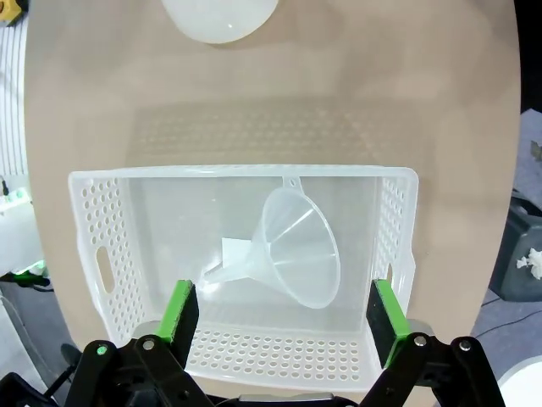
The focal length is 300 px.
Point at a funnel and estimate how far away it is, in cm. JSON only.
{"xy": [292, 258], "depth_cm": 30.1}
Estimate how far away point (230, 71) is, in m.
0.258
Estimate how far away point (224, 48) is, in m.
0.252
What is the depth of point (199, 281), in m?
0.329
